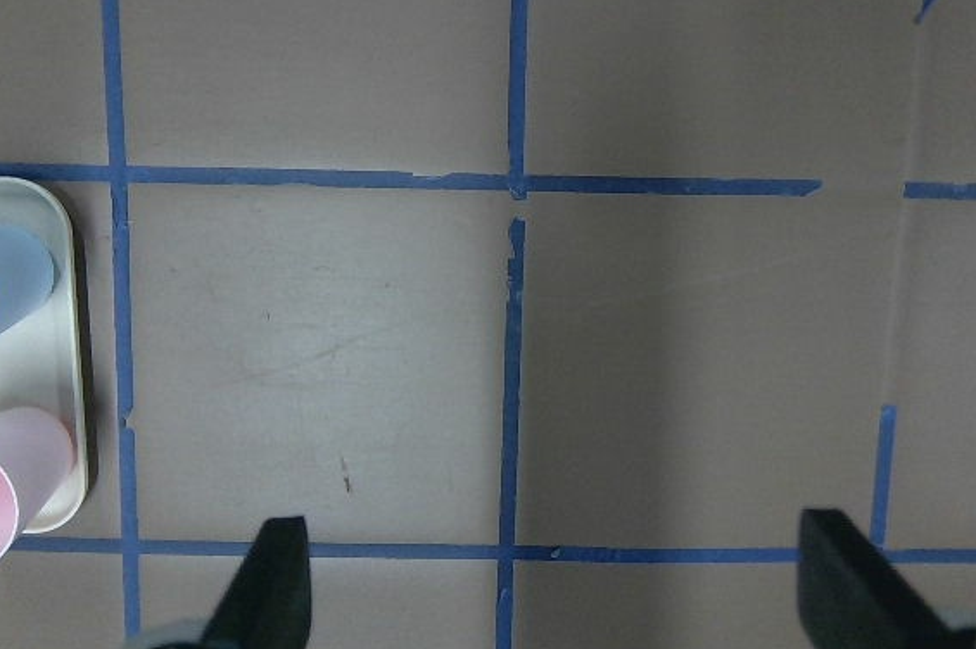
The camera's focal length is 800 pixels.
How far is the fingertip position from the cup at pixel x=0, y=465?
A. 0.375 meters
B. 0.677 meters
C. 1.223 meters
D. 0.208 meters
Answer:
A. 0.375 meters
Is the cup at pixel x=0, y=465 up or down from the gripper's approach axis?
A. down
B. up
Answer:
A. down
